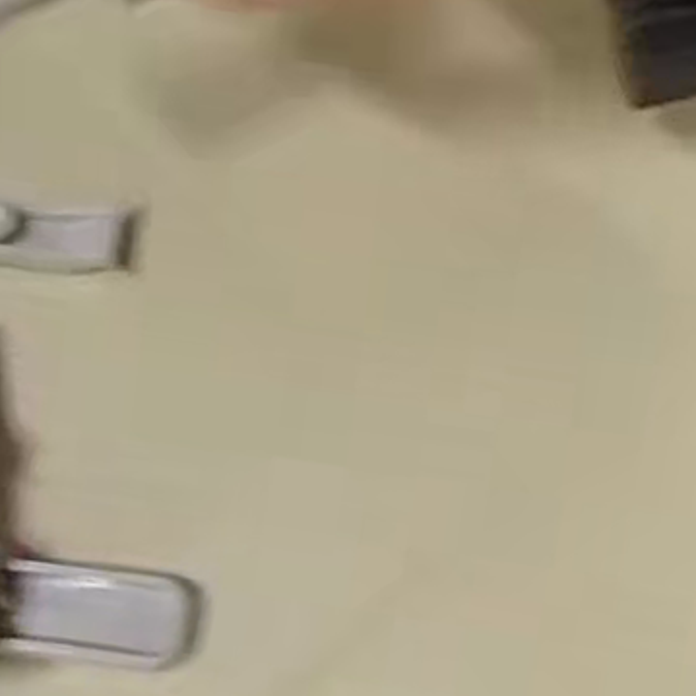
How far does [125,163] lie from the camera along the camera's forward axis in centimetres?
36.5

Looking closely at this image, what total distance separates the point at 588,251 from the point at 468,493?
0.234ft

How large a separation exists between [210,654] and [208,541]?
1.08 inches

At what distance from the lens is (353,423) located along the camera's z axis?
33.2 centimetres

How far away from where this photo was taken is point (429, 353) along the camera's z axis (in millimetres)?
340

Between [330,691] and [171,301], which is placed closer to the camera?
[330,691]

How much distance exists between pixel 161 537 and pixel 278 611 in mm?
32

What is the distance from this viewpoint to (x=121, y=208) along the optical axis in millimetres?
359

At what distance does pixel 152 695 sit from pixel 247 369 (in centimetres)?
8.6

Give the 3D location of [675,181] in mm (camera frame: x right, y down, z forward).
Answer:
(84, -42, 357)

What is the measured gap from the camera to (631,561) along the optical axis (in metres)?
0.31

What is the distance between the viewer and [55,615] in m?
0.30

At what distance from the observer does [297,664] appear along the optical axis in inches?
11.74

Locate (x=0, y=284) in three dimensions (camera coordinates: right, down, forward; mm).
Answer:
(-86, -15, 345)

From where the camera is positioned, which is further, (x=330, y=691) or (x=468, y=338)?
(x=468, y=338)

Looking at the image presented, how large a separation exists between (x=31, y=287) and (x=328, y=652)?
11.9 cm

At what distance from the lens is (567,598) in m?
0.31

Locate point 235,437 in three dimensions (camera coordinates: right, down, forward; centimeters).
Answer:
(-2.7, 2.2, 32.9)

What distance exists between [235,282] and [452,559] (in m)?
0.09

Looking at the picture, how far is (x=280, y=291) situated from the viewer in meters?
0.35

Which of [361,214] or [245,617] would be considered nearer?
[245,617]
